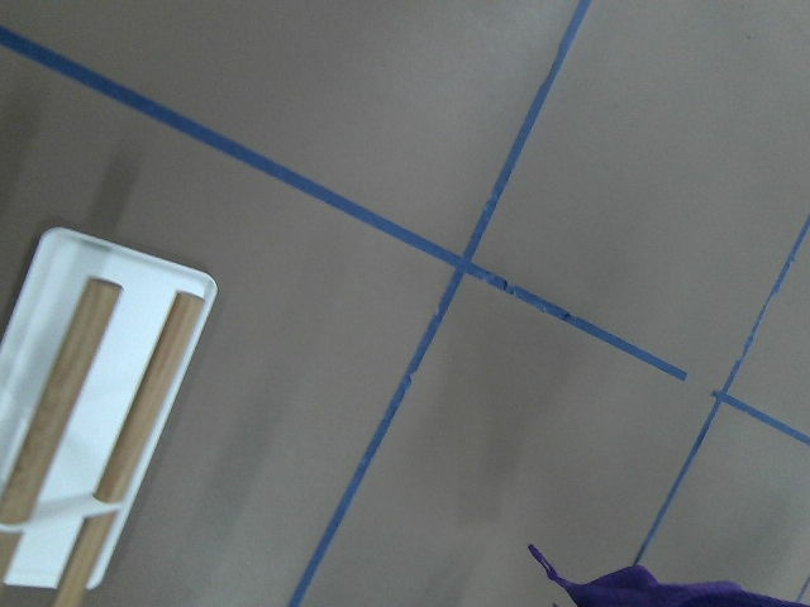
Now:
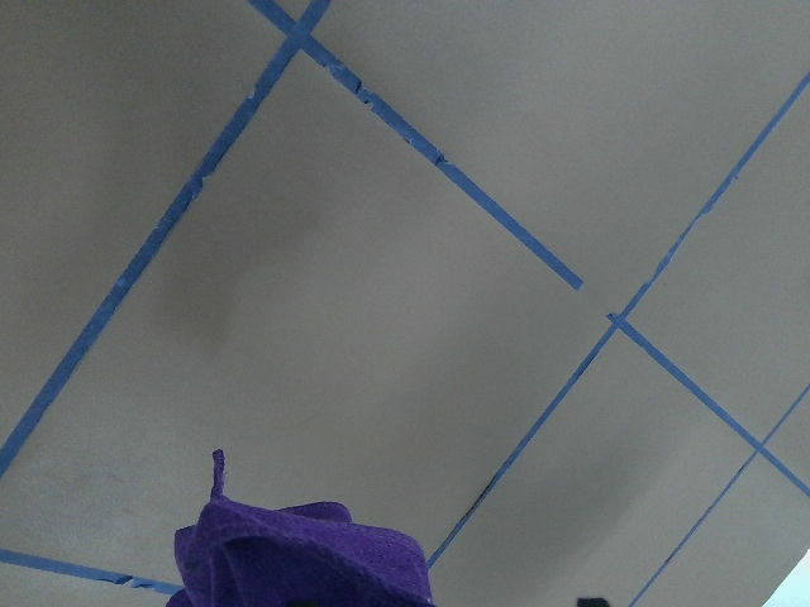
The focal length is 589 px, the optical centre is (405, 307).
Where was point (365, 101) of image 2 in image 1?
[510, 293]
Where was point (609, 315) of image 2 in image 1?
[712, 393]
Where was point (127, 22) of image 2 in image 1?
[359, 291]
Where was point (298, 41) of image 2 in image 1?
[462, 268]
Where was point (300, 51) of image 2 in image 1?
[465, 274]
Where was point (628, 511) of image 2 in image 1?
[761, 552]
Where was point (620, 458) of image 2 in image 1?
[745, 507]
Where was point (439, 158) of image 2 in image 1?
[566, 315]
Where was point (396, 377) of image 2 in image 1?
[557, 483]
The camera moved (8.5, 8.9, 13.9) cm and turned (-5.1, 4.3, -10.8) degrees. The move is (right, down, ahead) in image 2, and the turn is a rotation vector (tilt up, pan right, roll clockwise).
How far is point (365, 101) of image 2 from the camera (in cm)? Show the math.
Same point in image 1: (510, 293)
Lens distortion: small
Corrected for the turn = (510, 293) rotated by (5.1, -4.3, 10.8) degrees = (471, 257)
Parallax in y = 257 − 101 = 156 px
Pixels from centre = 257 − 307 = -50 px
Depth = (focal length × move down − pixels from centre × move ahead) / parallax = (589 × 8.9 − (-50) × 13.9) / 156 = (5242.1 − (-695)) / 156 = 5937.1 / 156 = 38.1 cm
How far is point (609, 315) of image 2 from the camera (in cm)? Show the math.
Same point in image 1: (712, 393)
Lens distortion: small
Corrected for the turn = (712, 393) rotated by (5.1, -4.3, 10.8) degrees = (639, 387)
Parallax in y = 387 − 315 = 72 px
Pixels from centre = 387 − 307 = 80 px
Depth = (focal length × move down − pixels from centre × move ahead) / parallax = (589 × 8.9 − 80 × 13.9) / 72 = (5242.1 − 1112) / 72 = 4130.1 / 72 = 57.4 cm
